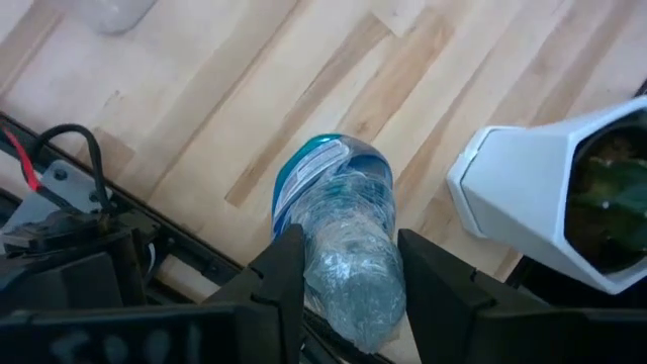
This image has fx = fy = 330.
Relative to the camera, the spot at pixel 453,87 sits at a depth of three hundred fifty-one millimetres.
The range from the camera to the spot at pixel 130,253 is one hundred ninety-four millimetres.
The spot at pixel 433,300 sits seventy-seven millimetres from the camera.
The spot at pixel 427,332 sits eighty-one millimetres from the camera.
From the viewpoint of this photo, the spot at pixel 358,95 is three hundred thirty-one millimetres away.
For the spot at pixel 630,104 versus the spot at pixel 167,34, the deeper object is the spot at pixel 167,34.
